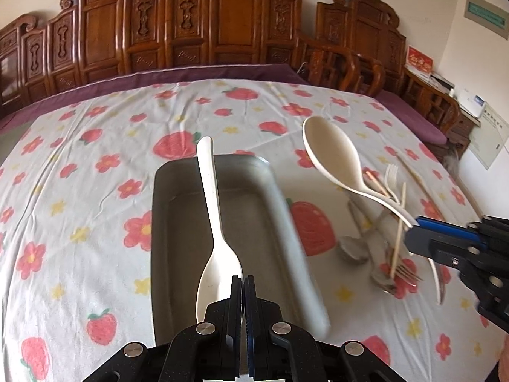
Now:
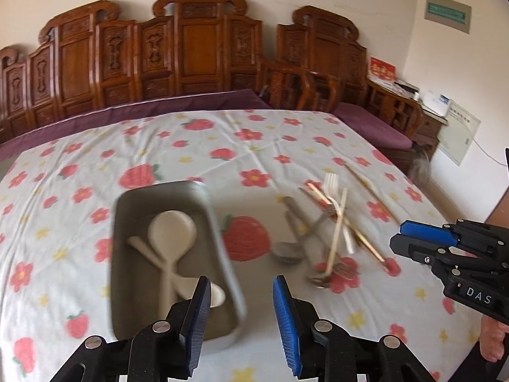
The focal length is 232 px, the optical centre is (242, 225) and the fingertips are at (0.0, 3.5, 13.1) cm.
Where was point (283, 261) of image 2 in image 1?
[349, 259]
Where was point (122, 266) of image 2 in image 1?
[162, 254]
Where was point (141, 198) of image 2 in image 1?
[185, 170]
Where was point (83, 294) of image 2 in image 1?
[109, 287]
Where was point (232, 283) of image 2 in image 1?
[304, 282]
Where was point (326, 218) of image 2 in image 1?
[387, 213]
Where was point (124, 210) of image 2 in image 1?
[165, 184]
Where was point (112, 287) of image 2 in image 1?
[152, 280]
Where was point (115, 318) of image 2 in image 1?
[156, 320]
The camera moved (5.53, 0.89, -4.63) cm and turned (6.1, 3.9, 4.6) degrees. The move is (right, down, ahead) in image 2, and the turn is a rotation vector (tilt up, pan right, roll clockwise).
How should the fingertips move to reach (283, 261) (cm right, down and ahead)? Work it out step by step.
Same point in image 1: (349, 259)
Lens distortion: too large to triangulate
Estimated depth ≈ 29.1 cm
Right of the camera = (x - centre x) · depth / focal length = (283 - 242) · 29.1 / 232 = 5.1 cm
Down from the camera = (y - centre y) · depth / focal length = (261 - 225) · 29.1 / 232 = 4.5 cm
From the fingertips = (right, down, depth) - fingertips = (5.1, 4.5, 29.1) - (0.0, 3.5, 13.1) = (5.1, 1.0, 16.0) cm
Would the fingertips close on that exact spot? no
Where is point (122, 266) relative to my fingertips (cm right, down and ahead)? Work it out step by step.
Same point in image 1: (162, 254)
Lens distortion: too large to triangulate
Estimated depth ≈ 24.3 cm
Right of the camera ≈ -14.1 cm
Down from the camera ≈ 4.8 cm
From the fingertips = (right, down, depth) - fingertips = (-14.1, 4.8, 24.3) - (0.0, 3.5, 13.1) = (-14.1, 1.3, 11.2) cm
Would the fingertips close on that exact spot? no
